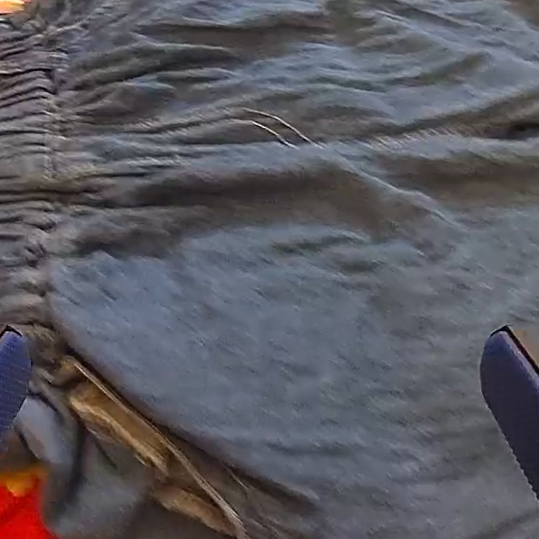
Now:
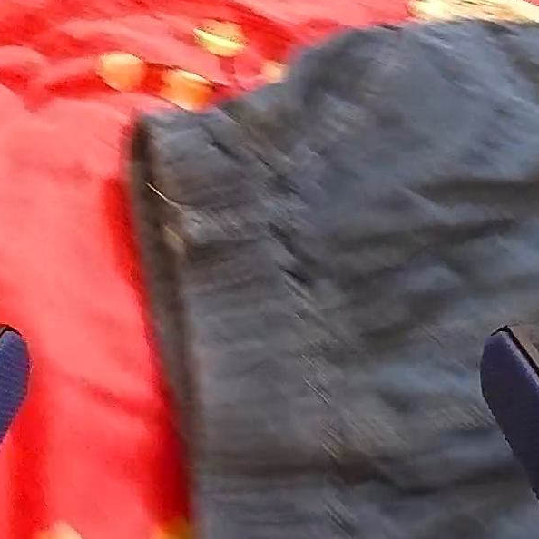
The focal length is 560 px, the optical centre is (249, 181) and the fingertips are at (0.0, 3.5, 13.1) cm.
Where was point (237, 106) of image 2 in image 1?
[29, 4]
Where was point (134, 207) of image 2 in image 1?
out of view
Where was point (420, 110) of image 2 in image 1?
out of view
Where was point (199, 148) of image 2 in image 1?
out of view
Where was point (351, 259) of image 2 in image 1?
[91, 76]
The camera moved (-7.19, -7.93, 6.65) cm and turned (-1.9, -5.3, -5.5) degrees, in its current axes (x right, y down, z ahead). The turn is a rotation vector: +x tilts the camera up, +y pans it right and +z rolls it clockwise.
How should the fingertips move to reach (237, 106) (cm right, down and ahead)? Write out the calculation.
In image 1: (29, 4)
Lens distortion: too large to triangulate
Depth by eye ≈ 18.8 cm
Right of the camera = (x − centre x) × depth / focal length = (237 − 249) × 18.8 / 560 = -0.4 cm
Down from the camera = (y − centre y) × depth / focal length = (106 − 181) × 18.8 / 560 = -2.5 cm
Offset = (right, down, depth) − fingertips = (-0.4, -2.5, 18.8) − (0.0, 3.5, 13.1) = (-0.4, -6.0, 5.7) cm
Between the fingers? no
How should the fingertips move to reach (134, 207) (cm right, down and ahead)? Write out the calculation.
In image 1: out of view, so can't triangulate
Depth by eye ≈ 17.4 cm
Right of the camera = (x − centre x) × depth / focal length = (134 − 249) × 17.4 / 560 = -3.6 cm
Down from the camera = (y − centre y) × depth / focal length = (207 − 181) × 17.4 / 560 = 0.8 cm
Offset = (right, down, depth) − fingertips = (-3.6, 0.8, 17.4) − (0.0, 3.5, 13.1) = (-3.6, -2.7, 4.3) cm
Between the fingers? no
